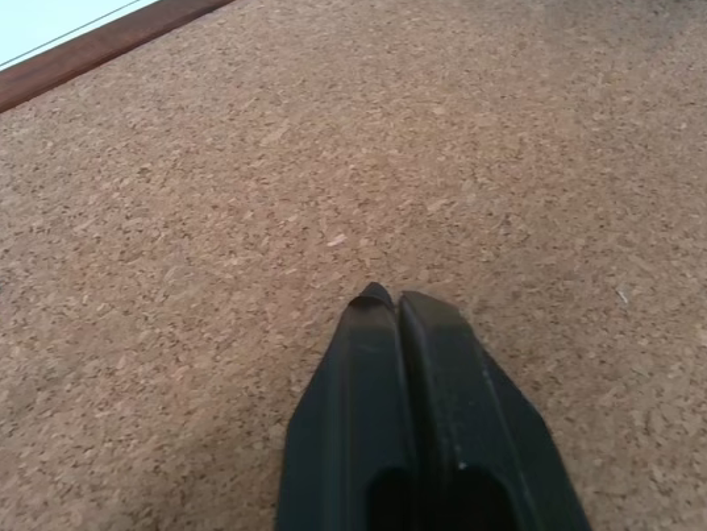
**Determine whether the point at x=586, y=442 is located at a distance greater than 5cm from the camera. Return a boolean.**
True

**What's the distance to the point at x=699, y=41 from the camera position? No need to be exact. Tell me briefly.**
16cm or so.

**For this image, determine the depth of the point at x=629, y=303. No need to be exact. Answer in a sentence.**
The depth is 11cm.

**What's the depth of the point at x=270, y=391 in this frame? No need to be exact. Tell me briefly.**
10cm from the camera.

**Which has the larger distance to the camera, the point at x=67, y=146 or the point at x=502, y=360? Tell me briefly.**
Farther: the point at x=67, y=146

**how far between the point at x=699, y=41 and the point at x=169, y=424
No need to be exact. Answer in a sentence.**
It's about 19cm.

